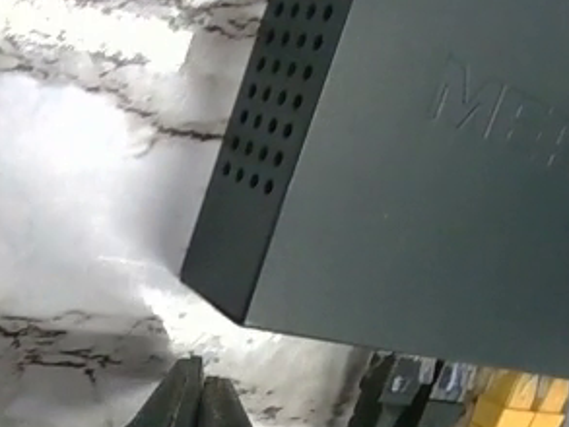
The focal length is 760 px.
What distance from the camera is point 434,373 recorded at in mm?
175

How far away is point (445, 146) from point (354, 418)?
0.069 m

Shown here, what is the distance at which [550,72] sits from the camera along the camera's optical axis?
15.4 centimetres

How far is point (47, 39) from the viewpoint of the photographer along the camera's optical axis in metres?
0.125

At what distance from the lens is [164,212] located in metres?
0.144

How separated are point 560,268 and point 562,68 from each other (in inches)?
1.75

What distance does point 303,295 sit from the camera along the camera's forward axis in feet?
0.439

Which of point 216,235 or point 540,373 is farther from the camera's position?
point 540,373

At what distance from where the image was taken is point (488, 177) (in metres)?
0.152

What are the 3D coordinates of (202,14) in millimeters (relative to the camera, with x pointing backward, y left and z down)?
(-139, 15, -35)

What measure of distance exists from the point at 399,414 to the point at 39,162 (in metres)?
0.099

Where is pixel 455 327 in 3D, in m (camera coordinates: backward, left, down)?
(-0.158, -0.035, 0.024)

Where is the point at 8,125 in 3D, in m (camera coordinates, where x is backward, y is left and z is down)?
(-0.124, 0.045, -0.014)

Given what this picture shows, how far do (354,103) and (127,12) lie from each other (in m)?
0.041

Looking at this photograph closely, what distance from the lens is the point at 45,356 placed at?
0.137m

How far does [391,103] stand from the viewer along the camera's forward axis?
13.4 cm

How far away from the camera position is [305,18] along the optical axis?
134 mm

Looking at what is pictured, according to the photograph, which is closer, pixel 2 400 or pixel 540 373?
pixel 2 400

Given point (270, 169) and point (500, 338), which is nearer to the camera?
point (270, 169)

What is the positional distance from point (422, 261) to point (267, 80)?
4.5 centimetres

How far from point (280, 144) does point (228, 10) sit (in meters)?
0.029
